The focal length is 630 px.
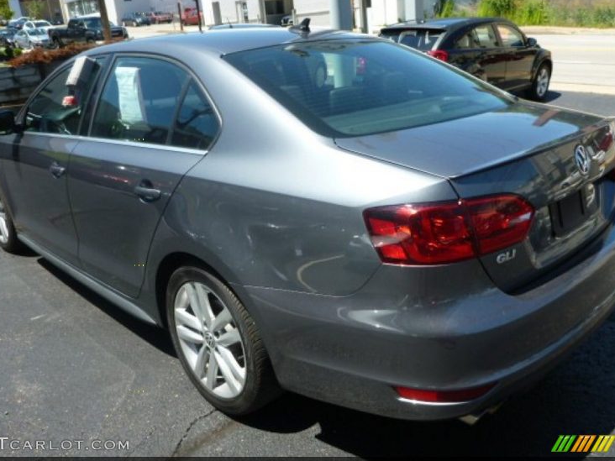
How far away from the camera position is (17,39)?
40.5 m

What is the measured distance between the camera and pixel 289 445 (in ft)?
8.75

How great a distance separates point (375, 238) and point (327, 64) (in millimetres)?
1213

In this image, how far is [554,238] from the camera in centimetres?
233

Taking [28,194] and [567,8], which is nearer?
[28,194]

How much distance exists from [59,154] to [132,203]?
3.07 ft

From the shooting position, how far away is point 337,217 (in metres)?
2.12

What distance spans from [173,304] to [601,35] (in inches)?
1104

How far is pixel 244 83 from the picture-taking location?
8.63ft

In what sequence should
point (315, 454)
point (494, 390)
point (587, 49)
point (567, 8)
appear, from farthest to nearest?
1. point (567, 8)
2. point (587, 49)
3. point (315, 454)
4. point (494, 390)

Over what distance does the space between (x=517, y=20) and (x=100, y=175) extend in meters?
37.0

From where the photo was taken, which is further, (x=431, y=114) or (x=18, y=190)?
(x=18, y=190)

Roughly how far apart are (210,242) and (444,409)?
3.57 ft

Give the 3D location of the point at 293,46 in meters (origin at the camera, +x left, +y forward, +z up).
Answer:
(0.07, 3.06, 0.90)

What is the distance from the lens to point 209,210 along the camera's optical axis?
2.53m

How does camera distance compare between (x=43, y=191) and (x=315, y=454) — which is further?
(x=43, y=191)

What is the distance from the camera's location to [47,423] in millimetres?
2904

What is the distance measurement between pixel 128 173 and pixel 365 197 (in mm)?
1410

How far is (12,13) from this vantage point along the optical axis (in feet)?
137

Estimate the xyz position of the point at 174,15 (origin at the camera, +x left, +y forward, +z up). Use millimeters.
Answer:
(15267, 71381, 24658)

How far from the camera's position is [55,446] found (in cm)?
275

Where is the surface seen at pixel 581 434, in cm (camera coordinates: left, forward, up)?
(-113, 260, -84)

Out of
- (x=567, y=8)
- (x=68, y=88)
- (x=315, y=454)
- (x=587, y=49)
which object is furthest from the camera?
(x=567, y=8)
